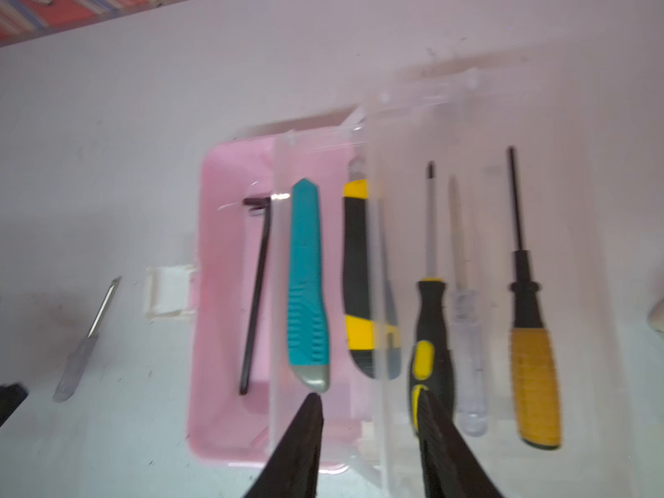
Operator: Hey, the gripper's getting a bit close to the teal knife at (307, 324) — which way should it scoot sideways to line up?
Robot: left
Operator: Which horizontal direction in the frame leads the black-and-yellow screwdriver at (429, 369) to the teal knife at (307, 324)?
Robot: left
Operator: Is advancing the gripper 5.2cm enough to take its fingertips past the teal knife at (307, 324)? (yes/no)
Robot: no
Operator: Moving the gripper 2cm ahead, are its fingertips carried past the black-and-yellow screwdriver at (429, 369)? (yes/no)
Robot: no
